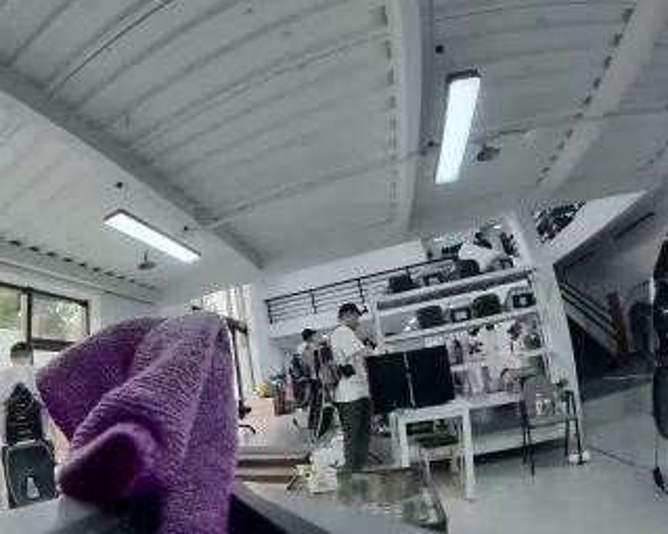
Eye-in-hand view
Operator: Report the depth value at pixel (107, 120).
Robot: 166.4cm
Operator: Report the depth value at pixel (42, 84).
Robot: 121.4cm
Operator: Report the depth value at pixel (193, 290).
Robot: 449.6cm
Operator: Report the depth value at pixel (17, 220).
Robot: 198.8cm
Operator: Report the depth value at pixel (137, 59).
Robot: 142.2cm
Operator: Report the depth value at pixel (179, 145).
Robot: 214.9cm
